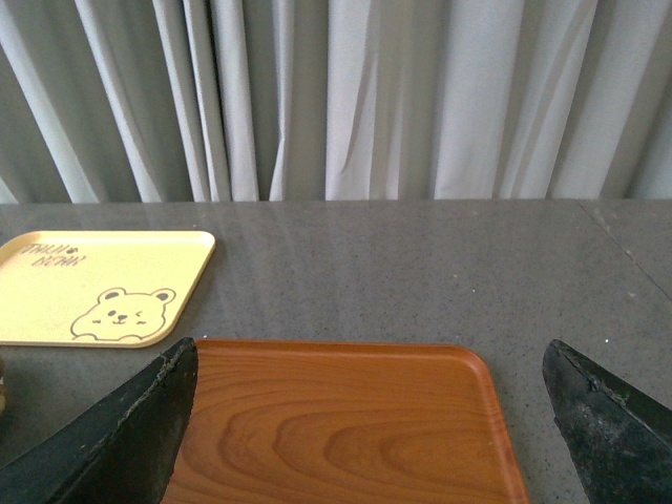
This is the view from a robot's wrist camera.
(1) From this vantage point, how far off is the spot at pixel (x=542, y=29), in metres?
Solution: 0.559
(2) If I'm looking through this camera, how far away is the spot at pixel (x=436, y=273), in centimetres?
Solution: 53.0
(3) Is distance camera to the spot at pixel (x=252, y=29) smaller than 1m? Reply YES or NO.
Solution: YES
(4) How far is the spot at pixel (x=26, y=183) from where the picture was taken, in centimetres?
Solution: 74.0
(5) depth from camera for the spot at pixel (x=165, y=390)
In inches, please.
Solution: 3.2
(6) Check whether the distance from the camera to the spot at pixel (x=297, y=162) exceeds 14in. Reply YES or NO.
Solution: YES
